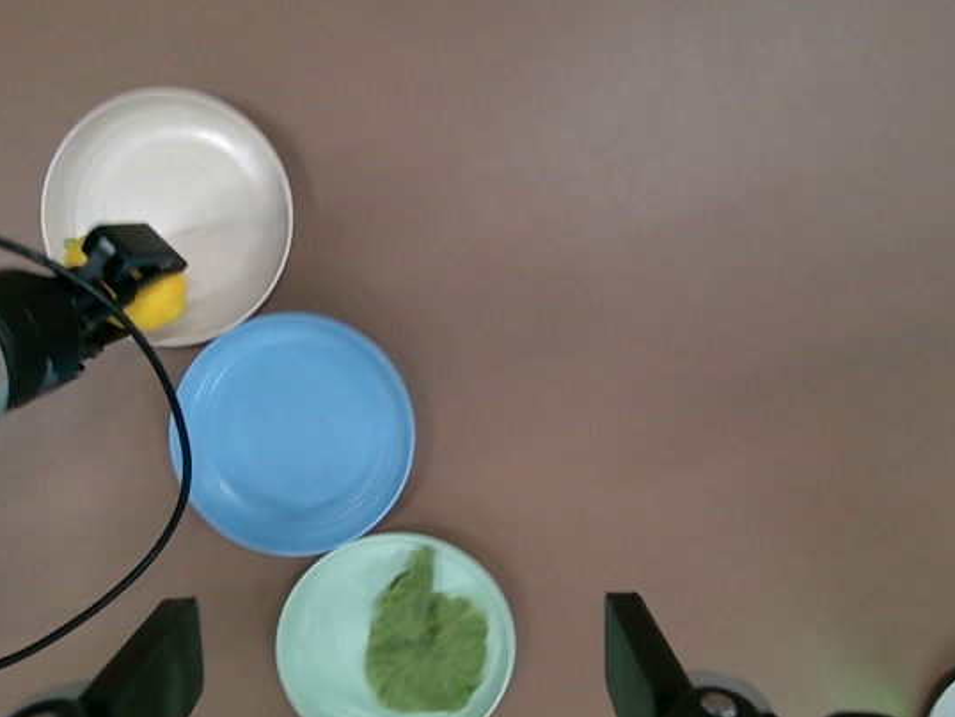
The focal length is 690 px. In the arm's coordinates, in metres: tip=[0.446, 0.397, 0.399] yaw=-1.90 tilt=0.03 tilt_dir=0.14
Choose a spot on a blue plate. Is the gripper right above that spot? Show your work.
Blue plate: pixel (293, 435)
Going straight down, the gripper lands at: (440, 381)
Gap right in the picture ≈ -0.123 m
Gap up in the picture ≈ -0.043 m
Picture right, in the arm's axes = (cos(yaw), sin(yaw)) = (cos(-1.90), sin(-1.90)) = (-0.323, -0.946)
Picture up, in the arm's axes = (-sin(yaw), cos(yaw)) = (0.946, -0.323)
Move = gap right * picture right + gap up * picture up = -0.123 * (-0.323, -0.946) + (-0.043) * (0.946, -0.323) = (-0.001, 0.130) m
Target = tip + move = (0.446, 0.397) + (-0.001, 0.130) = (0.445, 0.527) m
Length of the move = sqrt((-0.001)^2 + 0.130^2) = 0.130 m
Lined up (within 0.02 m)? 0.130 >= 0.02, so no
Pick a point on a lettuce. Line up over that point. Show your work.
Lettuce: pixel (425, 646)
Going straight down, the gripper lands at: (440, 381)
Gap right in the picture ≈ -0.015 m
Gap up in the picture ≈ -0.217 m
Picture right, in the arm's axes = (cos(yaw), sin(yaw)) = (cos(-1.90), sin(-1.90)) = (-0.323, -0.946)
Picture up, in the arm's axes = (-sin(yaw), cos(yaw)) = (0.946, -0.323)
Move = gap right * picture right + gap up * picture up = -0.015 * (-0.323, -0.946) + (-0.217) * (0.946, -0.323) = (-0.200, 0.084) m
Target = tip + move = (0.446, 0.397) + (-0.200, 0.084) = (0.246, 0.481) m
Length of the move = sqrt((-0.200)^2 + 0.084^2) = 0.217 m
Already lined up (within 0.02 m)? 0.217 >= 0.02, so no
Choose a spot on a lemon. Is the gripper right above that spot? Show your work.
Lemon: pixel (157, 299)
Going straight down, the gripper lands at: (440, 381)
Gap right in the picture ≈ -0.192 m
Gap up in the picture ≈ 0.072 m
Picture right, in the arm's axes = (cos(yaw), sin(yaw)) = (cos(-1.90), sin(-1.90)) = (-0.323, -0.946)
Picture up, in the arm's axes = (-sin(yaw), cos(yaw)) = (0.946, -0.323)
Move = gap right * picture right + gap up * picture up = -0.192 * (-0.323, -0.946) + 0.072 * (0.946, -0.323) = (0.130, 0.158) m
Target = tip + move = (0.446, 0.397) + (0.130, 0.158) = (0.576, 0.555) m
Length of the move = sqrt(0.130^2 + 0.158^2) = 0.205 m
Lined up (within 0.02 m)? 0.205 >= 0.02, so no
